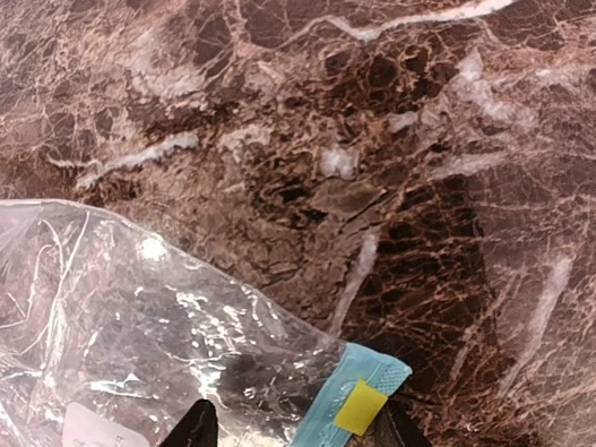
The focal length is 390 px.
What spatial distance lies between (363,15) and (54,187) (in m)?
0.112

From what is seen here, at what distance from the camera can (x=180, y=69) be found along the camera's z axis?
4.09 inches

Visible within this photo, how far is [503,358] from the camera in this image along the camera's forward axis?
8.9 centimetres

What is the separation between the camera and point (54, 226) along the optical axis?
112 millimetres

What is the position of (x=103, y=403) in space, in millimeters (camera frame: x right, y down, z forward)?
(-64, 59, 107)

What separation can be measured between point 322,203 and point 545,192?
0.192 ft

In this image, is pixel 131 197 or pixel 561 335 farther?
pixel 131 197

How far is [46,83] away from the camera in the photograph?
11.5cm

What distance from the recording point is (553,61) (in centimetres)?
8.3

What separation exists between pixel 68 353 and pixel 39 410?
3.7cm

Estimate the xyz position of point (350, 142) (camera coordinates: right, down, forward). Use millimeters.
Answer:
(13, -20, 95)

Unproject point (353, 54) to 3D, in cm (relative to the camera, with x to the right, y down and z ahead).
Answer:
(1.5, -4.4, 9.4)

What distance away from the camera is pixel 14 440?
11.7 centimetres

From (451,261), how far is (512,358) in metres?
0.033

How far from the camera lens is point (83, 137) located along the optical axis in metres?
0.112

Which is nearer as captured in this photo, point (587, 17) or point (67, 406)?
point (587, 17)

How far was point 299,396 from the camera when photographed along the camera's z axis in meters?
0.098

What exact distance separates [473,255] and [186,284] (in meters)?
0.077

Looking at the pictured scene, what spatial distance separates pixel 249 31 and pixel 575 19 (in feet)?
0.311

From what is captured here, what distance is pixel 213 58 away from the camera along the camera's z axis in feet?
0.334

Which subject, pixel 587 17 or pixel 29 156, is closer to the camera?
pixel 587 17
